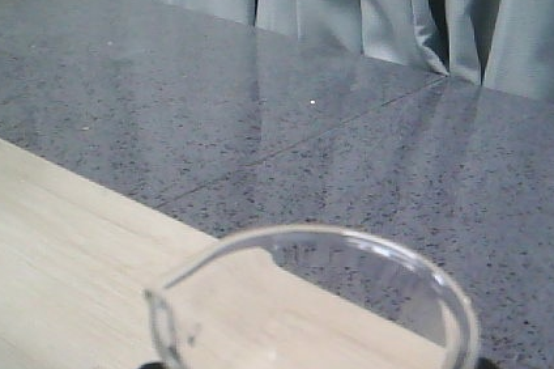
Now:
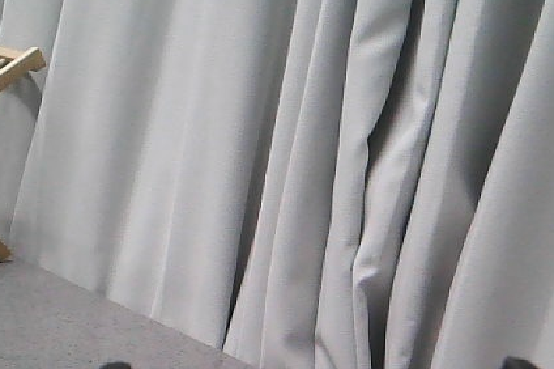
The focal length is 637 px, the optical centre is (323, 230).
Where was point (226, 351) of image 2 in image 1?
[259, 25]
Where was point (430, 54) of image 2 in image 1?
out of view
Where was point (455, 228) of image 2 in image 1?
out of view
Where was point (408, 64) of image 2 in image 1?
out of view
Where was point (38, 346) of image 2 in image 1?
[43, 27]
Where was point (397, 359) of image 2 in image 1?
out of view
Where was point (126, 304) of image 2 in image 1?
out of view
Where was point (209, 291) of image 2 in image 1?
out of view
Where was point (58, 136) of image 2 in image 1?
out of view
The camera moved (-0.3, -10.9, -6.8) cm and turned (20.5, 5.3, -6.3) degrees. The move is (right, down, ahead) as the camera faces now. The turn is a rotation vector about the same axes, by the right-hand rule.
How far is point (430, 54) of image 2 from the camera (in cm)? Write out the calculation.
Same point in image 1: out of view, so can't triangulate
Depth: about 55.4 cm
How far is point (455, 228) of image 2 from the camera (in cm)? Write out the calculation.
Same point in image 1: out of view, so can't triangulate
Depth: about 55.8 cm
